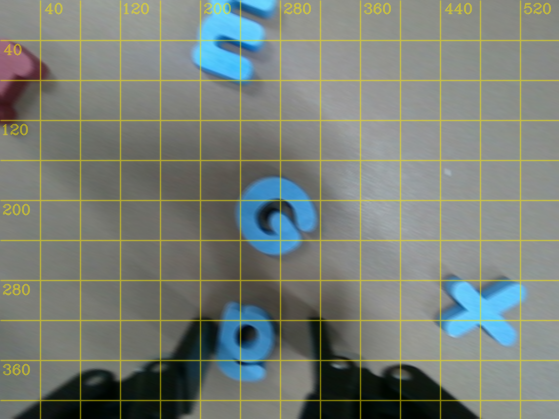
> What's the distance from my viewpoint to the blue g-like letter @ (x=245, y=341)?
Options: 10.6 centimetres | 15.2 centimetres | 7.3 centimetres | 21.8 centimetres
15.2 centimetres
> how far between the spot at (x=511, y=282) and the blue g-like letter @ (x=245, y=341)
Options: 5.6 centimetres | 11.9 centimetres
11.9 centimetres
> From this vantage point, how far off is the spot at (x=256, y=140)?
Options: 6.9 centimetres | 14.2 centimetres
14.2 centimetres
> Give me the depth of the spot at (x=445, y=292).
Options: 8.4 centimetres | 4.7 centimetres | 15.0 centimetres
15.0 centimetres
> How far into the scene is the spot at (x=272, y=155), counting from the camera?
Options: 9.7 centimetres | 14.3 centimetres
14.3 centimetres
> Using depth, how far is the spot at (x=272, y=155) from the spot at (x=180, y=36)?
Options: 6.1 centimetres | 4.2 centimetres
6.1 centimetres
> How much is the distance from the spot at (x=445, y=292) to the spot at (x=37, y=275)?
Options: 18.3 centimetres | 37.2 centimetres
18.3 centimetres
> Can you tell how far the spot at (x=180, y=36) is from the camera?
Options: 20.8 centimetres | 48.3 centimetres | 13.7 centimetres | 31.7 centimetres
13.7 centimetres
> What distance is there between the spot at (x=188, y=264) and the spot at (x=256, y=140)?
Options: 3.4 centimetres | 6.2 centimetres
6.2 centimetres
